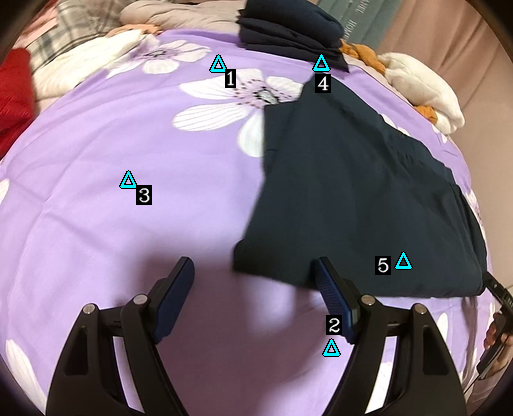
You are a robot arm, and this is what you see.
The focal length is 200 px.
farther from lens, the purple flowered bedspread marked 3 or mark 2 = The purple flowered bedspread marked 3
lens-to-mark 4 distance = 40.3 cm
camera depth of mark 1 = 29.0 cm
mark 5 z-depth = 14.3 cm
